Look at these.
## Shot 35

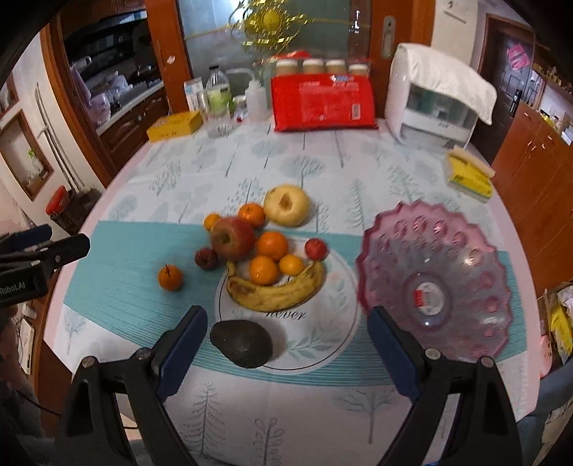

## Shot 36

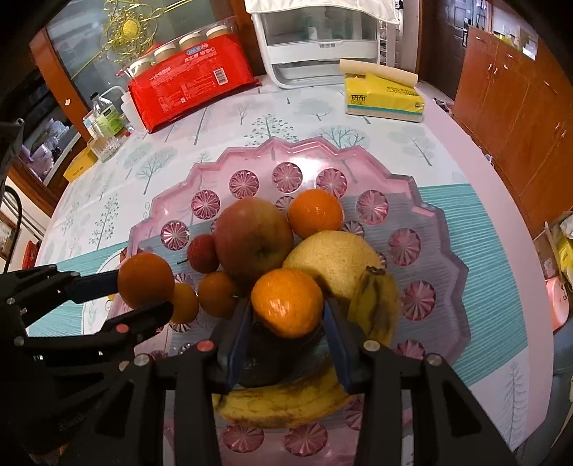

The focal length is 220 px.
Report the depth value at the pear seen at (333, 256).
132 mm.
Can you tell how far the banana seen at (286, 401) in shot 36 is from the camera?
104 mm.
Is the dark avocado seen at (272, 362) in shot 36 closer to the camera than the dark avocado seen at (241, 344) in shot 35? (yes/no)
Yes.
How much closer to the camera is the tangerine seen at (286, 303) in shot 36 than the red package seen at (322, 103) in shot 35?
364 mm.
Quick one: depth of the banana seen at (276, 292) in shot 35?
271 mm.
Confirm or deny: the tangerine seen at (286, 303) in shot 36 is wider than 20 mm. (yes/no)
Yes.
